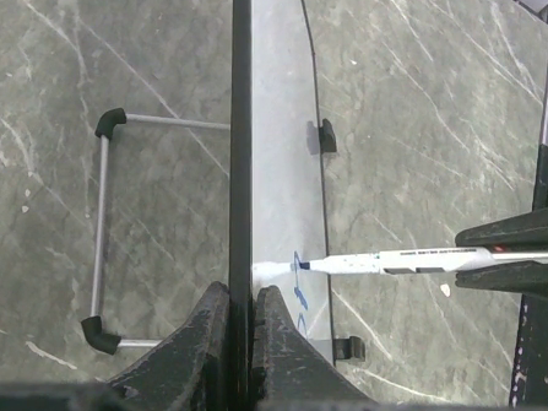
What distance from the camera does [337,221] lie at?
400 mm

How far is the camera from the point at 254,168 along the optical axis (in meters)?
0.157

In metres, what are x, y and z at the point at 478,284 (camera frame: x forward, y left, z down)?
(0.210, -0.082, 0.032)

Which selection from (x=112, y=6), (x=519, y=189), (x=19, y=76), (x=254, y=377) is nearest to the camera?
(x=254, y=377)

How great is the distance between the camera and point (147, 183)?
352mm

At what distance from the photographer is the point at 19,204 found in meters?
0.313

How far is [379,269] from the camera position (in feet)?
0.720

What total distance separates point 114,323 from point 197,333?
21.8 centimetres

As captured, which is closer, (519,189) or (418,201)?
(418,201)

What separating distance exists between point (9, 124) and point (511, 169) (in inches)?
16.94

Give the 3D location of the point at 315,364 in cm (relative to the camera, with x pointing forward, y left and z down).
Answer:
(9.0, -0.7, 2.8)

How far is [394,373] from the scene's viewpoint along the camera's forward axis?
1.184 feet

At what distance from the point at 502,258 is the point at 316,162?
0.567ft

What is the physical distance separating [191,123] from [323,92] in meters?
0.126

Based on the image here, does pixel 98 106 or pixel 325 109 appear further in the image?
pixel 325 109

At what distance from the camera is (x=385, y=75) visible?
0.497m

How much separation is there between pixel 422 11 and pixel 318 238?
354 mm

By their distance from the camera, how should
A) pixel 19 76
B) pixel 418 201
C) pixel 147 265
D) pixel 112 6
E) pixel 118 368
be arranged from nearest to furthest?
1. pixel 118 368
2. pixel 147 265
3. pixel 19 76
4. pixel 112 6
5. pixel 418 201

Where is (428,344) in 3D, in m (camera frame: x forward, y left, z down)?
(0.383, -0.113, 0.102)

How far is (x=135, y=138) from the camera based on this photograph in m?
0.364

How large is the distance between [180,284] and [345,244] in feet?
0.424

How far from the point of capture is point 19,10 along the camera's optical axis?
37.3 centimetres

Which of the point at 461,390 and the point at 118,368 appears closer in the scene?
the point at 118,368
